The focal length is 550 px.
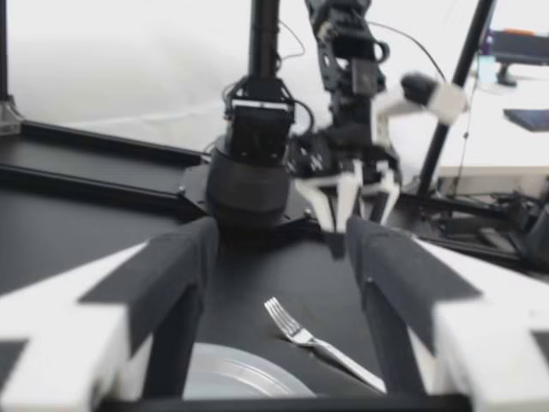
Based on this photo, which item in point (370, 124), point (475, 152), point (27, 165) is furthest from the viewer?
point (475, 152)

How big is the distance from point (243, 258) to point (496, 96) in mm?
1409

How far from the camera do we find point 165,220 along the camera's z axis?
75.8 cm

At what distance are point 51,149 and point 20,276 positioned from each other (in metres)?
0.336

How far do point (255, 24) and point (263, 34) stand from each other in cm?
1.5

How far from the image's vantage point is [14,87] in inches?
36.87

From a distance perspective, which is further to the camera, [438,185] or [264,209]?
[438,185]

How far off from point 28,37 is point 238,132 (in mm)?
452

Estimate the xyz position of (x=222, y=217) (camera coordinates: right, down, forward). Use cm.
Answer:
(-9.5, 2.0, 75.3)

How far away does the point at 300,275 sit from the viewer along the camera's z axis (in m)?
0.703

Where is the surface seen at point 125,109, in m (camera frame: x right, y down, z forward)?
(-0.313, -0.177, 1.033)

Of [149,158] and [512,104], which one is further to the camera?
[512,104]

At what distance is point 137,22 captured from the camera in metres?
0.966

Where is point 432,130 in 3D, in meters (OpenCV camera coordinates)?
(0.259, -0.135, 1.006)

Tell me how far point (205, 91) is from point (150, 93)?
106mm

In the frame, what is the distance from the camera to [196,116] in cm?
109.5

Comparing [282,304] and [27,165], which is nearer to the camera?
[282,304]

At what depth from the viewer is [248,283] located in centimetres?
66.5

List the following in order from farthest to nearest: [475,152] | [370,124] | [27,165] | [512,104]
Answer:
[512,104] → [475,152] → [27,165] → [370,124]

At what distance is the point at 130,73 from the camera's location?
1005mm

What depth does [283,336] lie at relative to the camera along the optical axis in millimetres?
595

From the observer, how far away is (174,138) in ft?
3.597

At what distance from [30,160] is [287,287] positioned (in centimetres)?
45.6
